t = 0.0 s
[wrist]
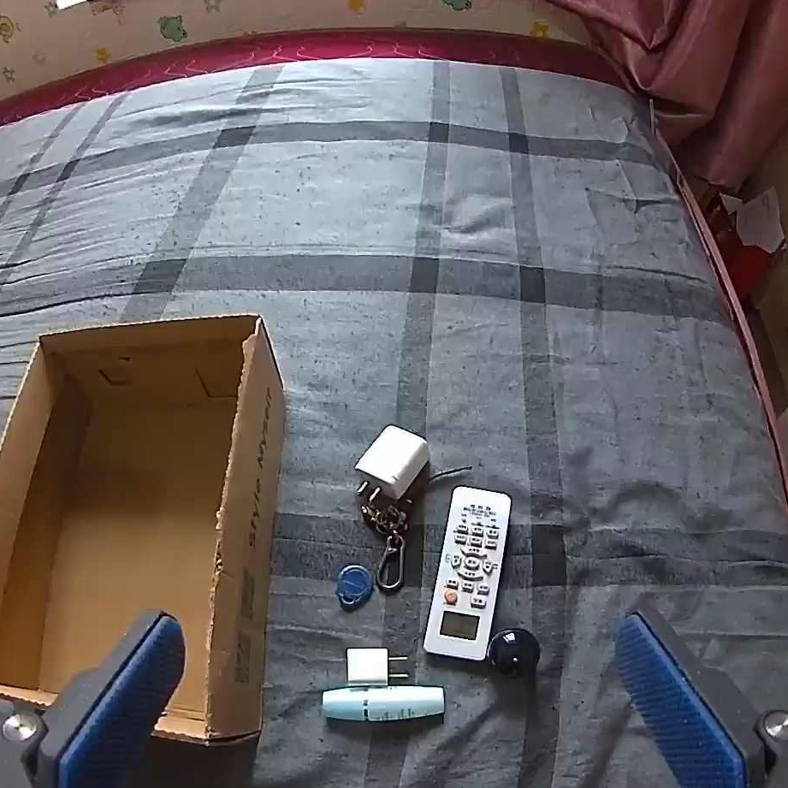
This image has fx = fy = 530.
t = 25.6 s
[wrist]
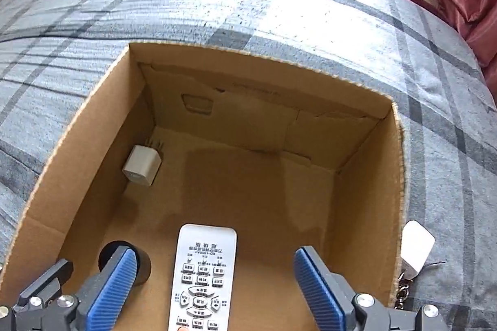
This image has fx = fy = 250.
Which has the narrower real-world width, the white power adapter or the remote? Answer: the white power adapter
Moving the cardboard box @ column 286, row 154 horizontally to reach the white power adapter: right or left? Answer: left
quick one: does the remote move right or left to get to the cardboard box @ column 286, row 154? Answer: right
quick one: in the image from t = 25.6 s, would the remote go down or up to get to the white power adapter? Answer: up
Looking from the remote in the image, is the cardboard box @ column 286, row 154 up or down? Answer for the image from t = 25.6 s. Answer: up
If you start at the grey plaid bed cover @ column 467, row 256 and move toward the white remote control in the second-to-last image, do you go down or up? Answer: down
